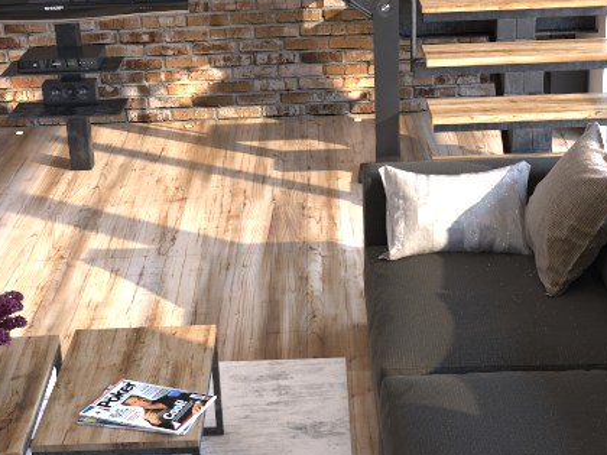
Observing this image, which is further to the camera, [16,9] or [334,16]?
[334,16]

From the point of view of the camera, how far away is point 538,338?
343 cm

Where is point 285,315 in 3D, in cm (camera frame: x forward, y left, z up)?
(452, 6, -31)

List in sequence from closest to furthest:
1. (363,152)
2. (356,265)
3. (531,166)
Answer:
(531,166) → (356,265) → (363,152)

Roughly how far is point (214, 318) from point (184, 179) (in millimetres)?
1599

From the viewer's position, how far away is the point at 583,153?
382 cm

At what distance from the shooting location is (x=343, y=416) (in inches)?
150

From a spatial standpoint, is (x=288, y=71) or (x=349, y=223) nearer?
(x=349, y=223)

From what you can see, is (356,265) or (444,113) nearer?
(356,265)

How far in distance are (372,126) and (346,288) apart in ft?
7.00

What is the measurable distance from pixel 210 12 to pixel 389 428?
4.07 meters

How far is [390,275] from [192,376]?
0.82 m

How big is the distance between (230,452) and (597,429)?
114 centimetres

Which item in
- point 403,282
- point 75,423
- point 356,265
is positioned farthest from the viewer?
point 356,265

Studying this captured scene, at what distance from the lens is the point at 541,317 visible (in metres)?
3.55

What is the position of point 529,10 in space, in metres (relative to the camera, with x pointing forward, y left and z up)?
(5.92, -1.03, 0.99)

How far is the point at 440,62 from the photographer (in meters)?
5.65

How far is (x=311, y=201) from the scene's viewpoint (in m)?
5.65

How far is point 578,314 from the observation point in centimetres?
356

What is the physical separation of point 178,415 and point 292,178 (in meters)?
2.95

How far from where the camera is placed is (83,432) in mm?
3065

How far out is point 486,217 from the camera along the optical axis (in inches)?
155

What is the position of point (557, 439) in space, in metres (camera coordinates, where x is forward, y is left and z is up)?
(2.90, -0.58, -0.48)
